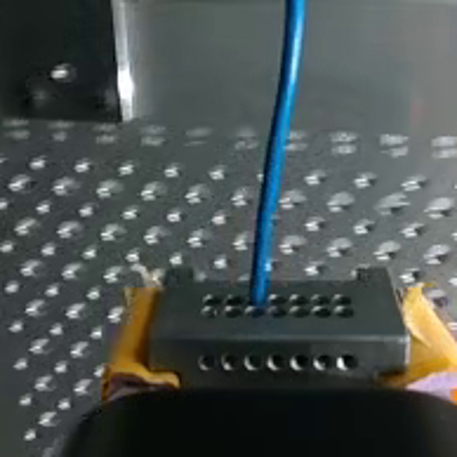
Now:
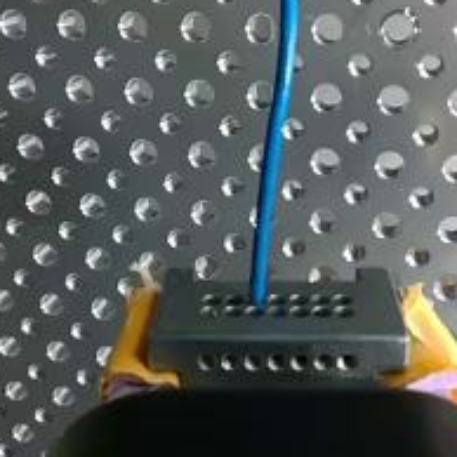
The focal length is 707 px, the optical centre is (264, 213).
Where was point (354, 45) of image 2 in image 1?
[360, 214]
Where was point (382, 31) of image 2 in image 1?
[380, 206]
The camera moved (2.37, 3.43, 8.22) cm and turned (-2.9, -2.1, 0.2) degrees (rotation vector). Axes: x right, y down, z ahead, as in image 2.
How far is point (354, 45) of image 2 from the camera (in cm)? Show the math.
Match in image 1: (360, 214)
Lens distortion: small
Without the rotation = (360, 214) rotated by (2.9, 2.1, -0.2) degrees = (387, 178)
Parallax in y = 178 − 45 = 133 px
Pixels from centre = 178 − 213 = -35 px
Depth = (focal length × move down − pixels from centre × move ahead) ÷ parallax = (707 × 3.43 − (-35) × 8.22) ÷ 133 = (2425.01 − (-287.7)) ÷ 133 = 2712.71 ÷ 133 = 20.4 cm
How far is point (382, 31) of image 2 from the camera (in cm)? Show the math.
Match in image 1: (380, 206)
Lens distortion: small
Without the rotation = (380, 206) rotated by (2.9, 2.1, -0.2) degrees = (407, 170)
Parallax in y = 170 − 31 = 139 px
Pixels from centre = 170 − 213 = -43 px
Depth = (focal length × move down − pixels from centre × move ahead) ÷ parallax = (707 × 3.43 − (-43) × 8.22) ÷ 139 = (2425.01 − (-353.46)) ÷ 139 = 2778.47 ÷ 139 = 20.0 cm
